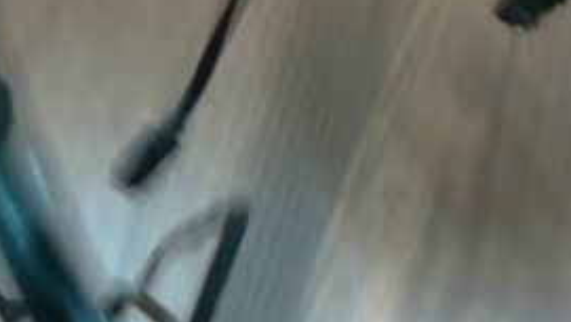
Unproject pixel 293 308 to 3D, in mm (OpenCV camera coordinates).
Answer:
(3, 82, 389)

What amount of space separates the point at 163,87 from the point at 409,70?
0.158 m

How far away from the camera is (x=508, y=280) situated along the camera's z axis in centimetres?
41.7

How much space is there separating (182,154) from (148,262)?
0.068 m

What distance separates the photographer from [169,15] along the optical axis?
1.444ft

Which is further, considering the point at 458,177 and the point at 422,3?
the point at 422,3

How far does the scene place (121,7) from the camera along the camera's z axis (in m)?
0.436

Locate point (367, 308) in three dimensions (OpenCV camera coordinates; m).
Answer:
(0.044, 0.083, 0.397)

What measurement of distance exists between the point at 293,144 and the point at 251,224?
0.057 metres

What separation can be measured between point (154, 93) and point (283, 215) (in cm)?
10.9

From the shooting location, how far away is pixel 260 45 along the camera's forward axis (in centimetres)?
44.4

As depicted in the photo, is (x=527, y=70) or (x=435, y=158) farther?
(x=527, y=70)

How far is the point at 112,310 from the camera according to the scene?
1.217ft

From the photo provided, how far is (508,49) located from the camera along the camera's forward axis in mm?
472

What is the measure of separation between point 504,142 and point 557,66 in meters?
0.069

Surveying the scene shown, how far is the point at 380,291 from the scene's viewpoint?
0.402m

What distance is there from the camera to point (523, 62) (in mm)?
471

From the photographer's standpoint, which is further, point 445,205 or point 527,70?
point 527,70

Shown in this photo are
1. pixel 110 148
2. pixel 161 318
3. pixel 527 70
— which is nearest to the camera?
pixel 161 318

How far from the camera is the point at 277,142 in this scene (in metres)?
0.422

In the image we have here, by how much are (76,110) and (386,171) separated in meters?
0.192

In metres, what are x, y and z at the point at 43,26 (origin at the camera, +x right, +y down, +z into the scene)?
(-0.156, -0.087, 0.422)

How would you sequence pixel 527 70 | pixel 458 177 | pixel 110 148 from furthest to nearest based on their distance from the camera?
pixel 527 70 → pixel 458 177 → pixel 110 148
